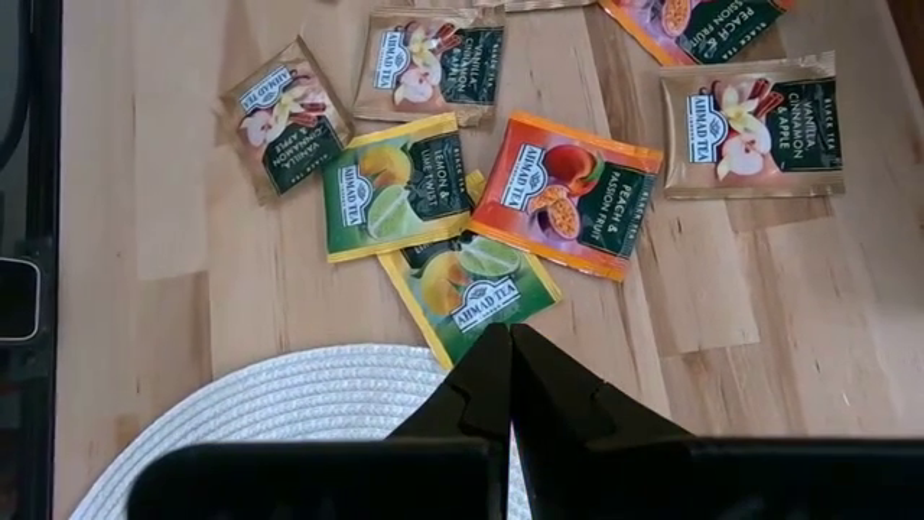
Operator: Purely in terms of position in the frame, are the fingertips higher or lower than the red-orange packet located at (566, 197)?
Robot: lower
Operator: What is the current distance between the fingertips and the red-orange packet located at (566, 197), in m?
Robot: approx. 0.128 m
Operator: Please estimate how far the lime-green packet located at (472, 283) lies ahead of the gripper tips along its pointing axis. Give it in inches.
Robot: approx. 4.2 in
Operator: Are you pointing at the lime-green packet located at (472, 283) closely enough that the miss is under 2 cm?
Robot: no
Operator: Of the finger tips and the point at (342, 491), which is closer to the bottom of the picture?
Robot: the point at (342, 491)
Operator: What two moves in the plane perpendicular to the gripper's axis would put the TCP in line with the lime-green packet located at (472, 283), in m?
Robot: 0.010 m left and 0.033 m down
